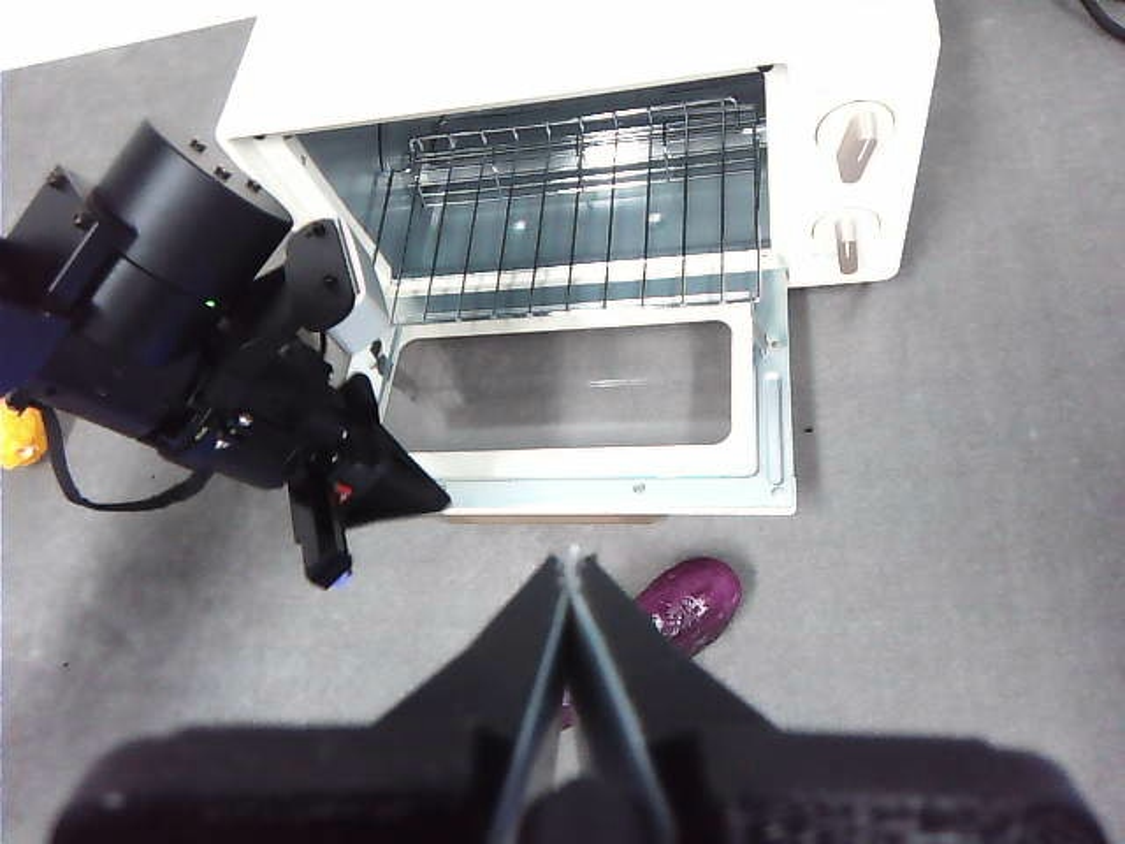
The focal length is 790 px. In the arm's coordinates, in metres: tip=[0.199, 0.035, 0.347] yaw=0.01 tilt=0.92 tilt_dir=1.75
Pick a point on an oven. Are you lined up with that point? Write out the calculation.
Oven: pixel (582, 53)
Spot straight below the gripper: (709, 806)
Gap right in the picture ≈ -0.024 m
Gap up in the picture ≈ 0.306 m
Picture right, in the arm's axes = (cos(yaw), sin(yaw)) = (cos(0.01), sin(0.01)) = (1.000, 0.010)
Picture up, in the arm's axes = (-sin(yaw), cos(yaw)) = (-0.010, 1.000)
Move = gap right × picture right + gap up × picture up = -0.024 × (1.000, 0.010) + 0.306 × (-0.010, 1.000) = (-0.027, 0.306) m
Target = tip + move = (0.199, 0.035) + (-0.027, 0.306) = (0.172, 0.341) m
Distance to move = √((-0.027)² + 0.306²) = 0.307 m
Lined up (within 0.02 m)? 0.307 ≥ 0.02, so no
